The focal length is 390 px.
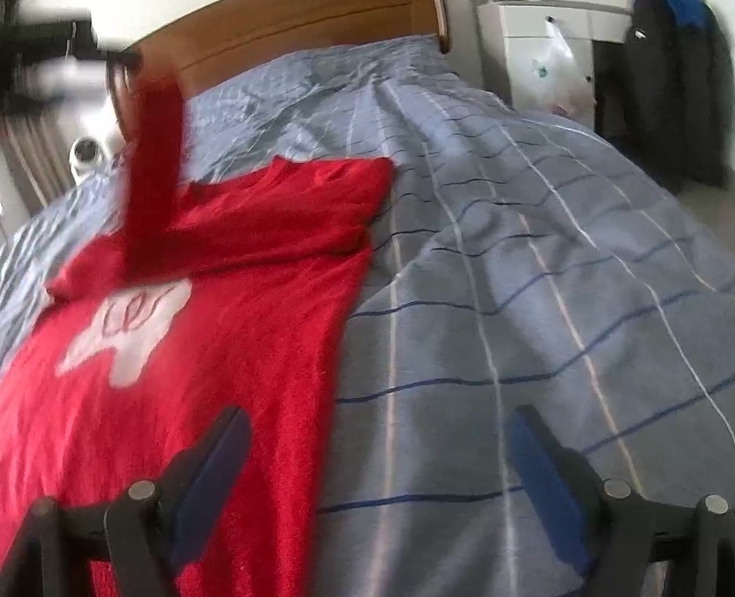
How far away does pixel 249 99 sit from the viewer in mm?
1232

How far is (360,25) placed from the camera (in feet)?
4.67

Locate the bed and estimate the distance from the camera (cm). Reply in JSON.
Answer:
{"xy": [559, 253], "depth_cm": 20.7}

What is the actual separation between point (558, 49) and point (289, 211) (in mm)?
1484

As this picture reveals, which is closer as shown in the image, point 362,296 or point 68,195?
point 362,296

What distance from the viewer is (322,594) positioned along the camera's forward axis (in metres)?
0.10

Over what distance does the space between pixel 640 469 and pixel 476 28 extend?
2040mm

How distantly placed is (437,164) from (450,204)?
9.4 centimetres

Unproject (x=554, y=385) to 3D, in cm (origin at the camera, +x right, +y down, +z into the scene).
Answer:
(8.4, 3.9, 15.5)

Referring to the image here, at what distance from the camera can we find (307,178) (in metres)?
0.41

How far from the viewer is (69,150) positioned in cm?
184.7

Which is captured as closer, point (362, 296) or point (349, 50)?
point (362, 296)

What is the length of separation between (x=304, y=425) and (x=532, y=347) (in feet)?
0.37

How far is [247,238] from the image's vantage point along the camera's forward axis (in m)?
0.30

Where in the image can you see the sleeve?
[156, 172]

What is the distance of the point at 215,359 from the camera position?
0.666ft

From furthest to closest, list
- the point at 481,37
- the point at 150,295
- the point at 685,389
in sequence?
the point at 481,37 → the point at 150,295 → the point at 685,389

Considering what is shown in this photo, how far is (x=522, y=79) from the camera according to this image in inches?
50.50

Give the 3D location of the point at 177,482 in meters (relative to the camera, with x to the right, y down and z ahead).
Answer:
(-0.044, 0.042, 0.073)
